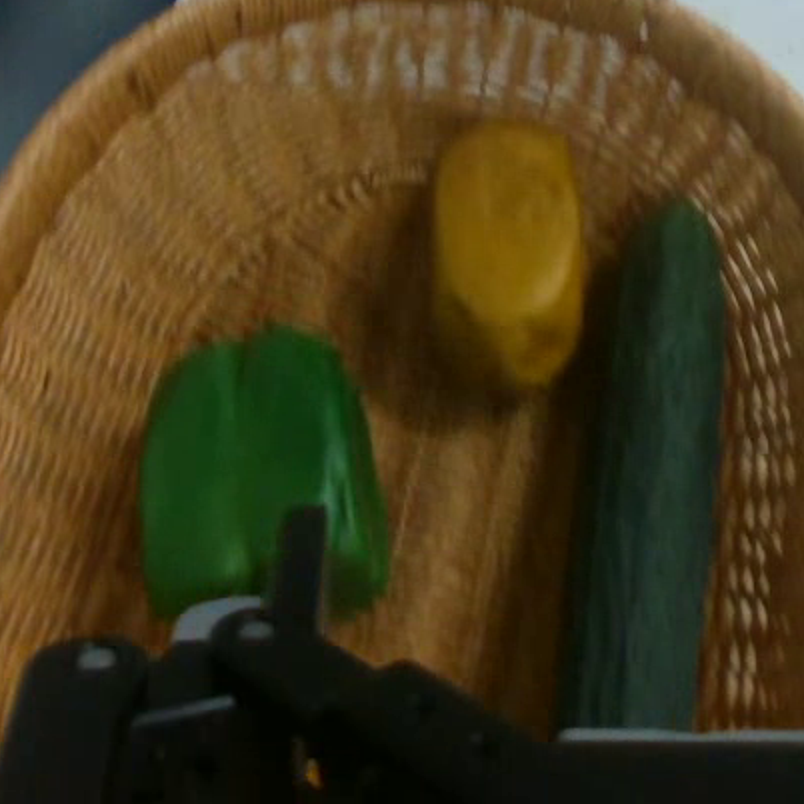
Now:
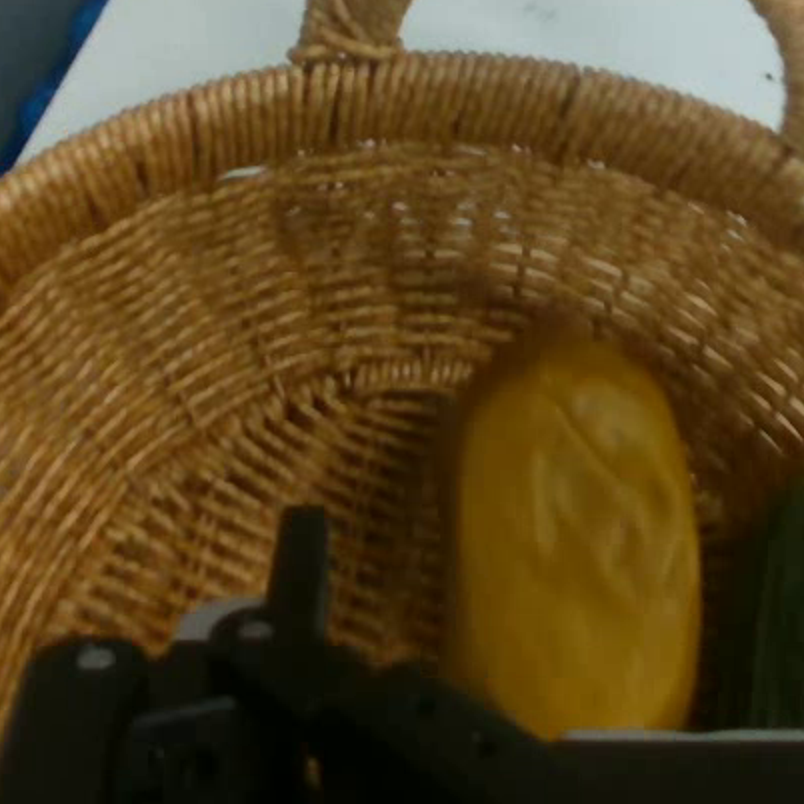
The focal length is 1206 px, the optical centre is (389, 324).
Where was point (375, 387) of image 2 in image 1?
[385, 183]
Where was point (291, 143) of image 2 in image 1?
[328, 2]
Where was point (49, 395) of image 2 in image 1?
[177, 181]
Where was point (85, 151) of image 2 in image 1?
[206, 1]
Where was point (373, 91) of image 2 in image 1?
out of view
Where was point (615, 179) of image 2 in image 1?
[531, 20]
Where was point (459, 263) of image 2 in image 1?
[437, 96]
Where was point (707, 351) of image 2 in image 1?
[599, 142]
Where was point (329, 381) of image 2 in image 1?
[355, 181]
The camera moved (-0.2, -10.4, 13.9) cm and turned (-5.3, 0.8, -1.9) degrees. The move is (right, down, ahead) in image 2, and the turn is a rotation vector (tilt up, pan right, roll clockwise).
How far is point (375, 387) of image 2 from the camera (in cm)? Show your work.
In image 1: (385, 183)
Lens distortion: small
Without the rotation = (385, 183) rotated by (5.3, -0.8, 1.9) degrees = (375, 68)
Shift in y = 68 - 387 = -319 px
Pixels from centre = 68 - 324 = -256 px
Depth = (focal length * move down - pixels from centre * move ahead) / shift = (1206 * (-10.4) - (-256) * 13.9) / (-319) = (-12542.4 - (-3558.4)) / (-319) = -8984 / (-319) = 28.2 cm
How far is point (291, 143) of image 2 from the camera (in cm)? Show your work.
In image 1: (328, 2)
Lens distortion: small
Without the rotation = (328, 2) rotated by (5.3, -0.8, 1.9) degrees = (322, -123)
Shift in y = -123 - 143 = -266 px
Pixels from centre = -123 - 324 = -447 px
Depth = (focal length * move down - pixels from centre * move ahead) / shift = (1206 * (-10.4) - (-447) * 13.9) / (-266) = (-12542.4 - (-6213.3)) / (-266) = -6329.1 / (-266) = 23.8 cm
